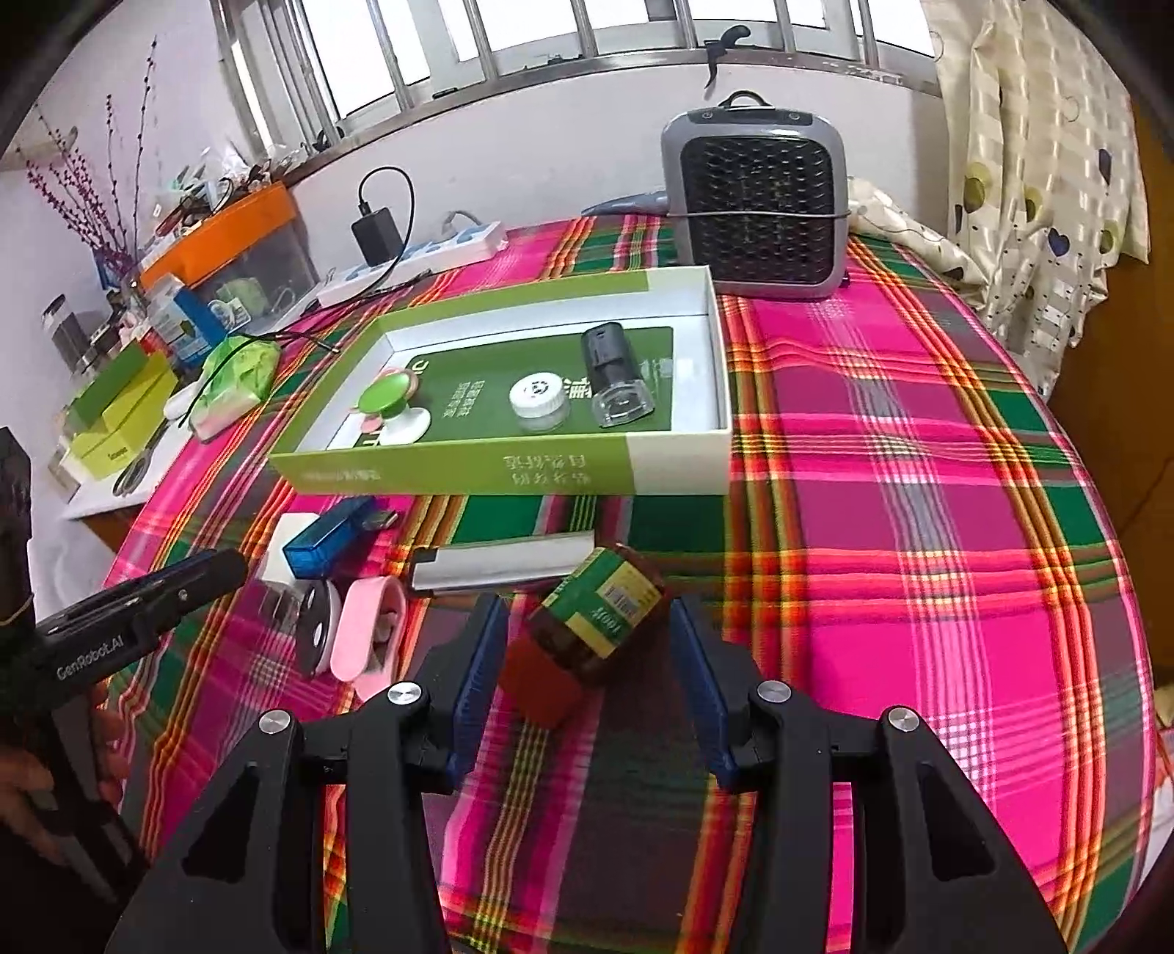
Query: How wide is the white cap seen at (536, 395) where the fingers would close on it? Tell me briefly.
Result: Best guess: 2.6 cm.
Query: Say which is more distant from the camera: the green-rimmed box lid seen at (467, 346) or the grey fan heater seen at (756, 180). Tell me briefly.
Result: My answer is the green-rimmed box lid.
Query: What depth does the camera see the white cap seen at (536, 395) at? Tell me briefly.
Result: Roughly 20.8 cm from the viewpoint.
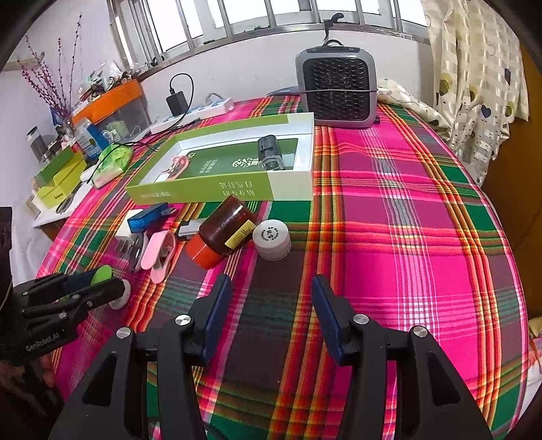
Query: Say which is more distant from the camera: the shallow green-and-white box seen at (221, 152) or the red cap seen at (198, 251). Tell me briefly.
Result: My answer is the shallow green-and-white box.
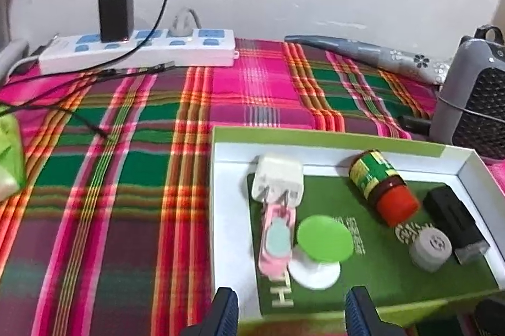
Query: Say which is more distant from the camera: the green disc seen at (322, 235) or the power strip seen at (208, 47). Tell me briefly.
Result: My answer is the power strip.
